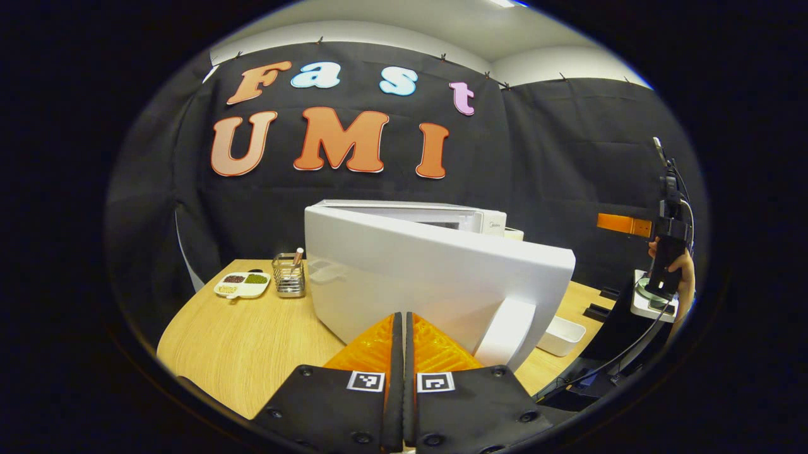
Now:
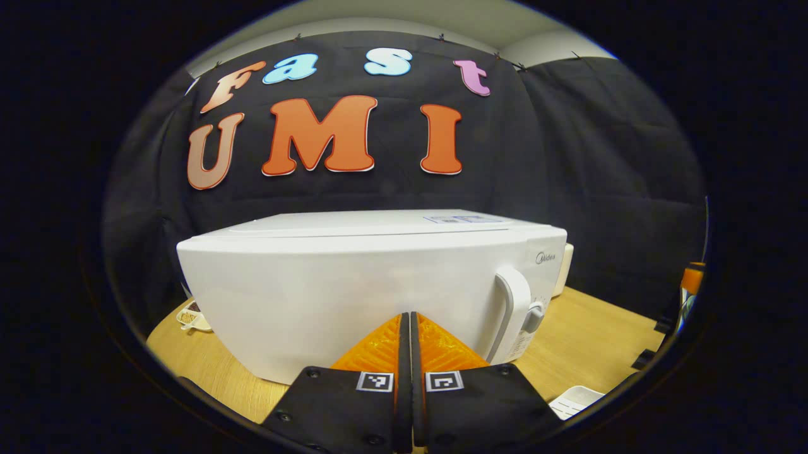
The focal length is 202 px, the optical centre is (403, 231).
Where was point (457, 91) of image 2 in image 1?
[449, 111]
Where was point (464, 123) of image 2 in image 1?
[451, 138]
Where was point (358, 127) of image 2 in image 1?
[374, 138]
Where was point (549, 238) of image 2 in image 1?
[495, 215]
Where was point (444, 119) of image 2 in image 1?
[436, 135]
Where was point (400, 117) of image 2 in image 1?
[404, 132]
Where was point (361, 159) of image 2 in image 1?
[374, 163]
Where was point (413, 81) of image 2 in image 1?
[416, 101]
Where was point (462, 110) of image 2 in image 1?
[450, 127]
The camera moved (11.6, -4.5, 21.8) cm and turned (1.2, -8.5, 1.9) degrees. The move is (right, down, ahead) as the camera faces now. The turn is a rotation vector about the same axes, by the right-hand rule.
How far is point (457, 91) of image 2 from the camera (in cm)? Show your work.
Match in image 1: (449, 111)
Lens distortion: too large to triangulate
Depth by eye ≈ 62.3 cm
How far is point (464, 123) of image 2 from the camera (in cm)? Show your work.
Match in image 1: (451, 138)
Lens distortion: too large to triangulate
Depth by eye ≈ 65.7 cm
